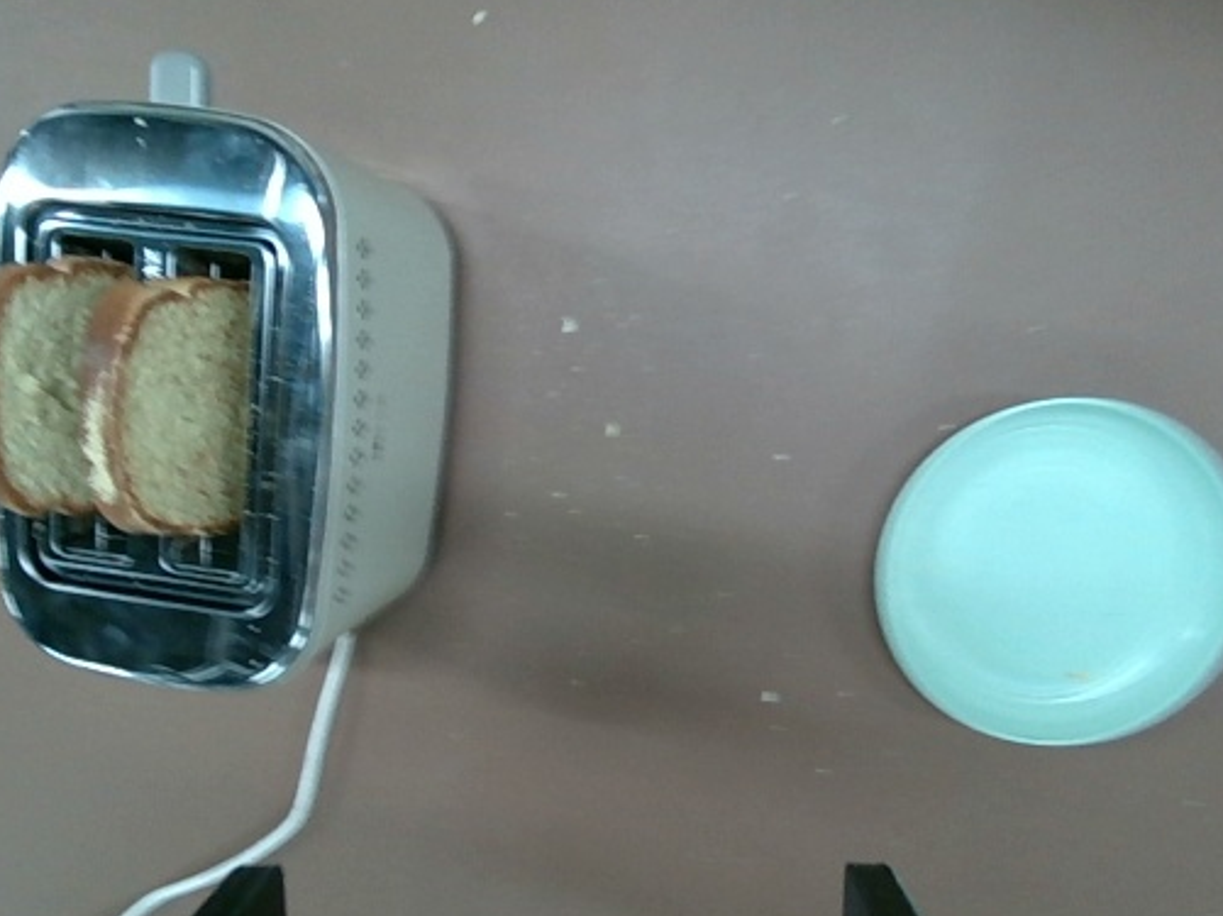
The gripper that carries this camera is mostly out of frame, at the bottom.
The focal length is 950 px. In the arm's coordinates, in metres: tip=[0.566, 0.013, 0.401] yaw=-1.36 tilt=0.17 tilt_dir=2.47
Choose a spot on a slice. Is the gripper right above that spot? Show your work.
Slice: pixel (167, 362)
Going straight down, the gripper lands at: (703, 492)
Gap right in the picture ≈ -0.199 m
Gap up in the picture ≈ 0.088 m
Picture right, in the arm's axes = (cos(yaw), sin(yaw)) = (cos(-1.36), sin(-1.36)) = (0.209, -0.978)
Picture up, in the arm's axes = (-sin(yaw), cos(yaw)) = (0.978, 0.209)
Move = gap right × picture right + gap up × picture up = -0.199 × (0.209, -0.978) + 0.088 × (0.978, 0.209) = (0.044, 0.213) m
New position = tip + move = (0.566, 0.013) + (0.044, 0.213) = (0.610, 0.226) m
Distance to move = √(0.044² + 0.213²) = 0.217 m
Lined up (within 0.02 m)? 0.217 ≥ 0.02, so no
